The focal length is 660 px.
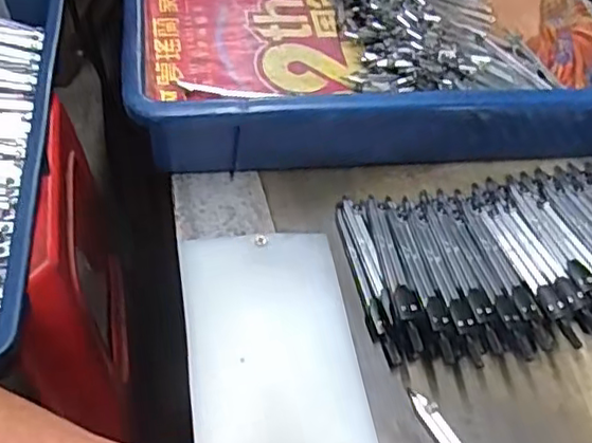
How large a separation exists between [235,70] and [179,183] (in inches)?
4.10

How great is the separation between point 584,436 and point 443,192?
0.570 feet

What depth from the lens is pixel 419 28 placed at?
18.60 inches

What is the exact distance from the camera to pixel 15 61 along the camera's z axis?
2.119ft

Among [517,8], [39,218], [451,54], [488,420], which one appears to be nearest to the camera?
[488,420]

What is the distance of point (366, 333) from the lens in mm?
395

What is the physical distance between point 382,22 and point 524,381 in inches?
10.81

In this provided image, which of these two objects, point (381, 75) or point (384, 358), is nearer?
point (384, 358)

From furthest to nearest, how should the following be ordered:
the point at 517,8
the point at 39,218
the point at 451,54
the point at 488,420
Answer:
1. the point at 39,218
2. the point at 517,8
3. the point at 451,54
4. the point at 488,420

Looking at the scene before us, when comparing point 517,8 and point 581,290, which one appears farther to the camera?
point 517,8

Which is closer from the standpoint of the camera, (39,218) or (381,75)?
(381,75)

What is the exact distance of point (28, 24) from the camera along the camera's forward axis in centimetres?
68.4

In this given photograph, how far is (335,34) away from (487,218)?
207 millimetres

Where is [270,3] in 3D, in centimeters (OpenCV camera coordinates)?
(-2.1, -18.2, 54.5)

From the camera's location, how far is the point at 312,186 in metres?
0.456

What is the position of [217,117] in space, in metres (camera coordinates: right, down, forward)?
(-0.046, -0.061, 0.385)

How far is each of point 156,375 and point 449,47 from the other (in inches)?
23.44

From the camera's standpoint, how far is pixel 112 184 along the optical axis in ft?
2.977

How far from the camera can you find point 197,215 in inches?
16.73

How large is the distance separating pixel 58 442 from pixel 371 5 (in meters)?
0.375

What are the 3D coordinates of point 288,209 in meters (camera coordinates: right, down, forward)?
(-0.005, -0.008, 0.444)

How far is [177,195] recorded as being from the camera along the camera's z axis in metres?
0.433

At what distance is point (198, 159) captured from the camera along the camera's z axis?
426 mm
